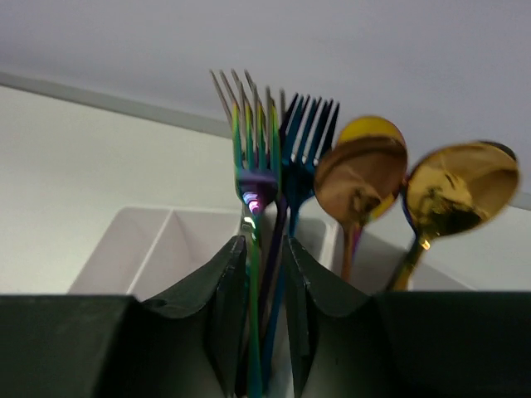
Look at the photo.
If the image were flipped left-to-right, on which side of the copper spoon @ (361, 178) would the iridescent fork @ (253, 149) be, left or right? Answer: Right
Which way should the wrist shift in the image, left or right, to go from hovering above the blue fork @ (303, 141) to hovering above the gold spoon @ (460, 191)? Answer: Right
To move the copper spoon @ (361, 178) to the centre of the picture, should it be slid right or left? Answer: Left
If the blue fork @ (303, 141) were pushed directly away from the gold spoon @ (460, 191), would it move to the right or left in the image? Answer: Left
